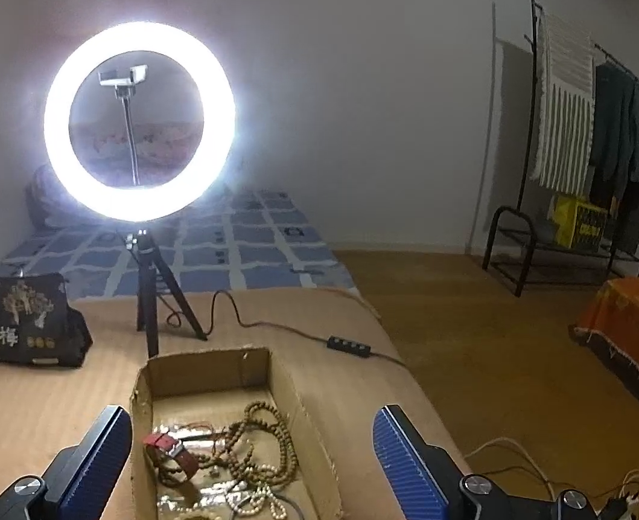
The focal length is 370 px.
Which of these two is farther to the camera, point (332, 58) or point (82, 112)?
point (332, 58)

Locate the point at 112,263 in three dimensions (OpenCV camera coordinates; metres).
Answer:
(-0.508, -0.004, 0.818)

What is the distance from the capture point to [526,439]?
80.5 cm

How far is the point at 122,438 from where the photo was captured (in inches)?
3.55

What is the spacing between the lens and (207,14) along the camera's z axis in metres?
1.311

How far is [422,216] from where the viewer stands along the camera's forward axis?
6.529 ft

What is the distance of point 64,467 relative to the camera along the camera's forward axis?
0.204 feet

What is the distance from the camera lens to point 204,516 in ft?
0.874

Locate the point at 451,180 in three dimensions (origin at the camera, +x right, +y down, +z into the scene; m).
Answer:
(0.741, -0.448, 1.946)

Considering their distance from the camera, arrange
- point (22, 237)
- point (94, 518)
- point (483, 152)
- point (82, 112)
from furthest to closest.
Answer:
1. point (483, 152)
2. point (22, 237)
3. point (82, 112)
4. point (94, 518)

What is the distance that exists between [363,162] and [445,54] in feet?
2.512

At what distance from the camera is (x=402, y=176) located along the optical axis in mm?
1873

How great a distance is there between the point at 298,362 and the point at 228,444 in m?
0.195

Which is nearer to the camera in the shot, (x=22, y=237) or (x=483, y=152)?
(x=22, y=237)

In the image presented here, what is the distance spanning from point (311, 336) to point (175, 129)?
2.845 feet

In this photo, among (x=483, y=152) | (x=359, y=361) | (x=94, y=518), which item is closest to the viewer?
(x=94, y=518)

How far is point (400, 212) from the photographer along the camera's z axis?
1949 mm

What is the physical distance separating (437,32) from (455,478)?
80.44 inches

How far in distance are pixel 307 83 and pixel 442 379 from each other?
1331mm

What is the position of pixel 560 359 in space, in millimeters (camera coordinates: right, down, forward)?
(949, 334, 1178)

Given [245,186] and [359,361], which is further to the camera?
[245,186]

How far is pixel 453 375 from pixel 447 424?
221mm

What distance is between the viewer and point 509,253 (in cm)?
218.5
